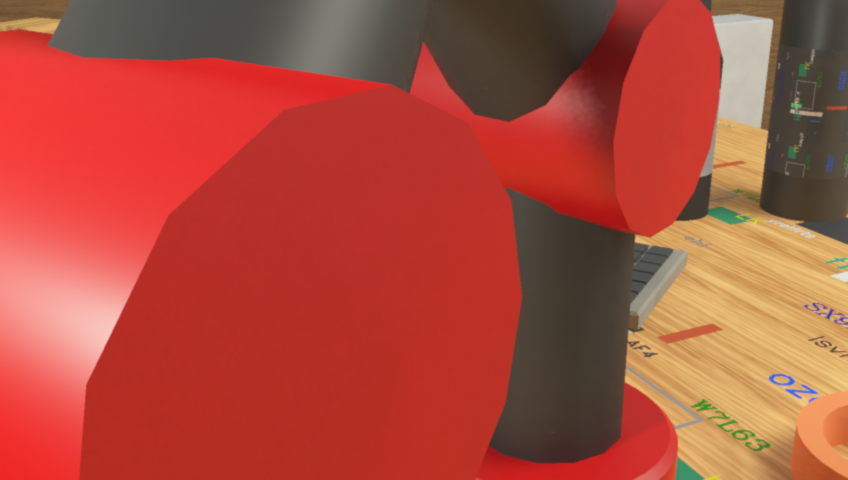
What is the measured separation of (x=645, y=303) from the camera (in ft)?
2.08

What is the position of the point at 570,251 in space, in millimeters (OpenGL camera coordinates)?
(61, -5, -385)

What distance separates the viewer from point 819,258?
0.74 meters

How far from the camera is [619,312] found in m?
0.41

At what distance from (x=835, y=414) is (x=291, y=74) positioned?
1.405ft

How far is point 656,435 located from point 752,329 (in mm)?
216

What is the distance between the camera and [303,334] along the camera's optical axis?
0.438 feet

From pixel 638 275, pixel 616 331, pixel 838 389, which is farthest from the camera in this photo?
pixel 638 275

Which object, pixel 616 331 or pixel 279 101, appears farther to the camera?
pixel 616 331

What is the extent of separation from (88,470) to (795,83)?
2.580 ft

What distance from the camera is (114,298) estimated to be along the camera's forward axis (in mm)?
110

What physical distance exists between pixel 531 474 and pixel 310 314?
0.990 feet

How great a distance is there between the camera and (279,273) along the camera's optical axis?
127mm

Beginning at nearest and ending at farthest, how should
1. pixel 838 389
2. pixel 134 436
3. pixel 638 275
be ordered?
1. pixel 134 436
2. pixel 838 389
3. pixel 638 275

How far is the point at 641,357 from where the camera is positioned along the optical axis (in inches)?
23.19

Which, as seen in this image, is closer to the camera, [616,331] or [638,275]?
[616,331]

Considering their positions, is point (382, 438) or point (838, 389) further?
point (838, 389)

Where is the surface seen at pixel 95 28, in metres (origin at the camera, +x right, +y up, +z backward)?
(-0.059, 0.038, -0.166)

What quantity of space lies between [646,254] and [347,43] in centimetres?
56.3

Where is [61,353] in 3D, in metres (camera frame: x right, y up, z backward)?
(-0.043, -0.013, -0.111)

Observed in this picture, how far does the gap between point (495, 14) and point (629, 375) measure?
314 millimetres

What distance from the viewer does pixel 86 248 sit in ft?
0.38

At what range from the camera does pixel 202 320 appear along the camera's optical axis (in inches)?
4.65
